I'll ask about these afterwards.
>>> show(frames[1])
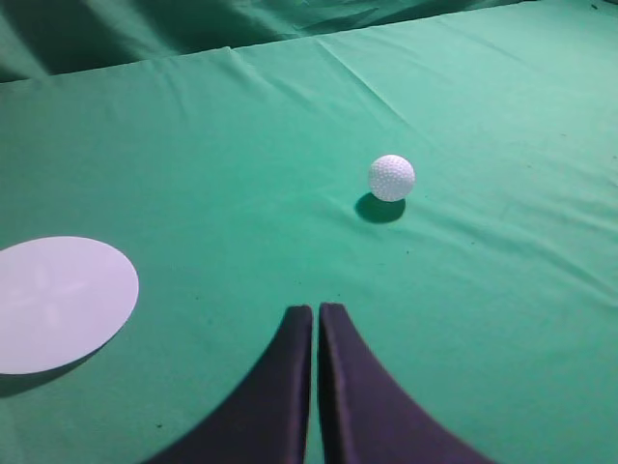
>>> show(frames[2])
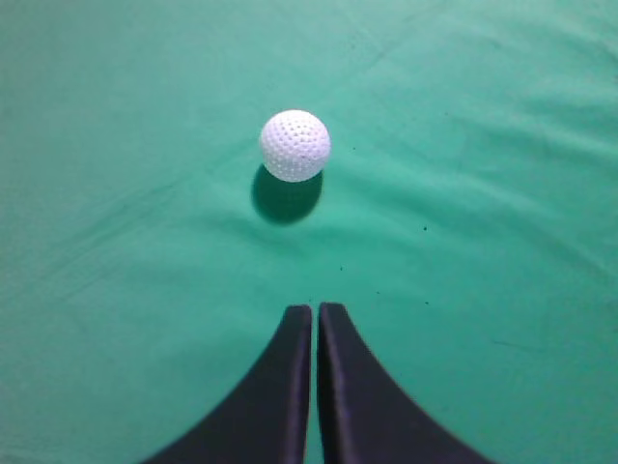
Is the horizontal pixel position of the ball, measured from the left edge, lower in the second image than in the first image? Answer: Yes.
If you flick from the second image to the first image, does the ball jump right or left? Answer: Right.
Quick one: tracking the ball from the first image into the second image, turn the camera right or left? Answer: Left.
